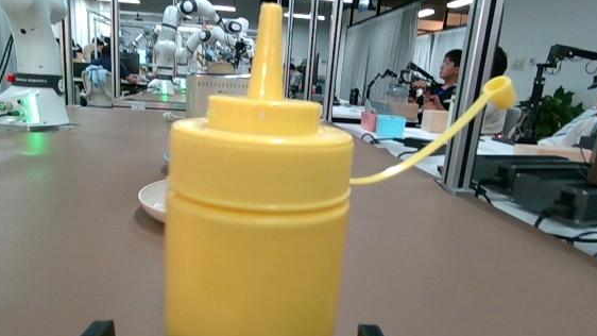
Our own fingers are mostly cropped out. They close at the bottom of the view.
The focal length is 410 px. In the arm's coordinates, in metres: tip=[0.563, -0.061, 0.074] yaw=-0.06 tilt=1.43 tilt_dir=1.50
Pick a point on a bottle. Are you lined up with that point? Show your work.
Bottle: at (258, 181)
Spot straight below the gripper: (240, 333)
Offset right in the picture ≈ 0.004 m
Offset up in the picture ≈ -0.029 m, ignoring height (the point only appears above the landing spot because of the viewpoint)
Picture right, in the arm's axes = (cos(yaw), sin(yaw)) = (cos(-0.06), sin(-0.06)) = (0.998, -0.060)
Picture up, in the arm's axes = (-sin(yaw), cos(yaw)) = (0.060, 0.998)
Move = offset right × picture right + offset up × picture up = 0.004 × (0.998, -0.060) + (-0.029) × (0.060, 0.998) = (0.002, -0.029) m
Goal = tip + move = (0.563, -0.061) + (0.002, -0.029) = (0.565, -0.090) m
Distance to move = √(0.002² + (-0.029)²) = 0.029 m
Lined up (within 0.02 m)? 0.029 ≥ 0.02, so no
